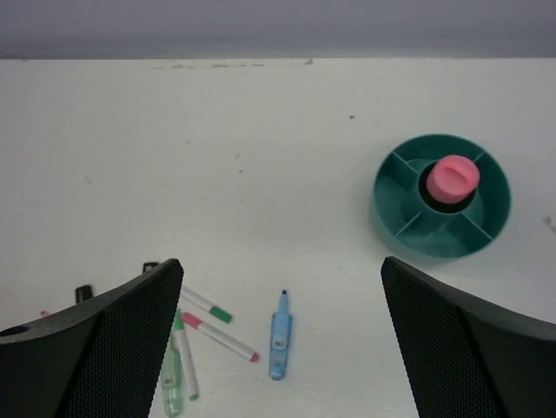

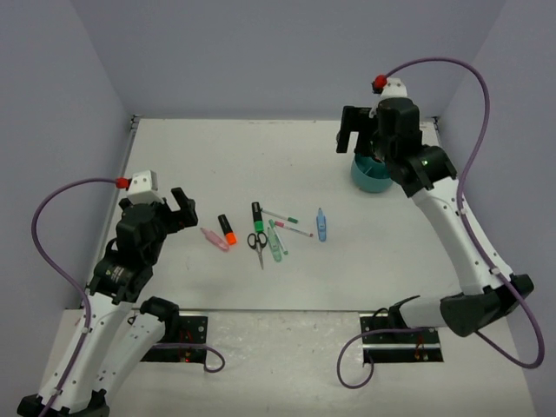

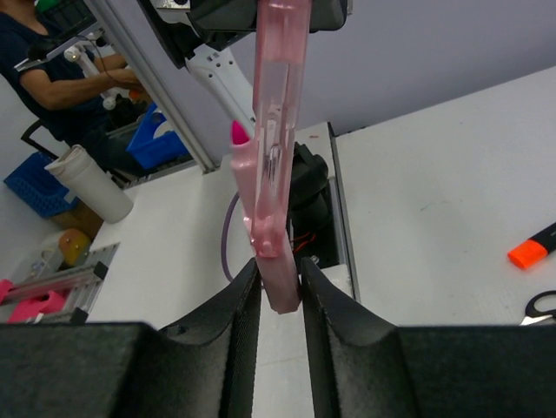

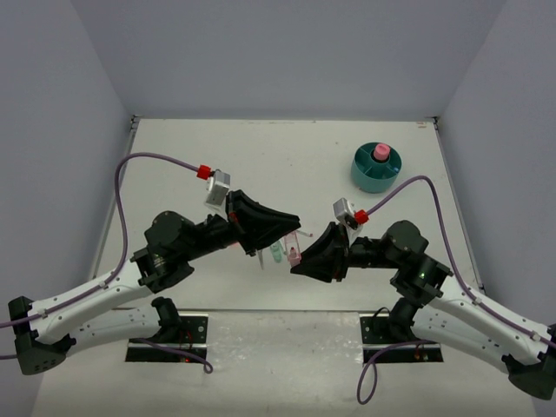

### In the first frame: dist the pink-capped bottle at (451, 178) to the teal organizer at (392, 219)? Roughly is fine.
Approx. 107 millimetres

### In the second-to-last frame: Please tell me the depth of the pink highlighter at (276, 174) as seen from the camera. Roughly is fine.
Approx. 98 millimetres

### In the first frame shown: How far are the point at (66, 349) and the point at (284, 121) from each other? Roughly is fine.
Approx. 504 millimetres

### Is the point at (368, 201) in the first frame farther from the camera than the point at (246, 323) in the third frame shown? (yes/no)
Yes

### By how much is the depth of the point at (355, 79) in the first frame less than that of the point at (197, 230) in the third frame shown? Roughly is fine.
149 millimetres

